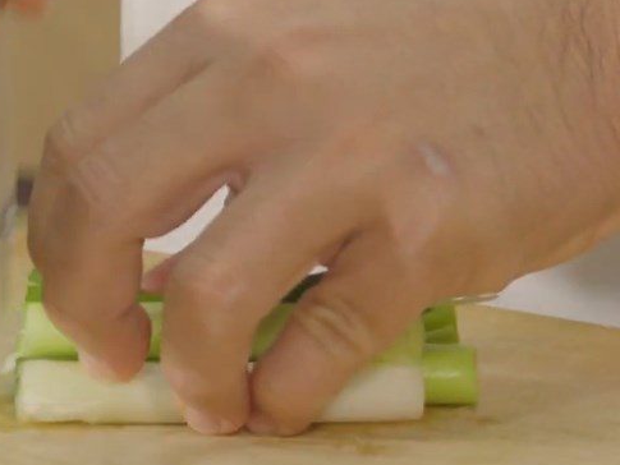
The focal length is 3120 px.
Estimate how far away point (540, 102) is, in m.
0.843
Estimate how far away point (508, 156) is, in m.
0.832
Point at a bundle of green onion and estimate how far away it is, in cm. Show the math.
Location: (155, 403)
Edge pixels: (17, 372), (473, 368)
Size in pixels = √((473 - 17)² + (372 - 368)²) = 456 px
Physical size ≈ 12.7 cm
Distance = focal length · physical size / size in pixels = 3120 · 12.7 / 456 = 86.9 cm
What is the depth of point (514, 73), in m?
0.845
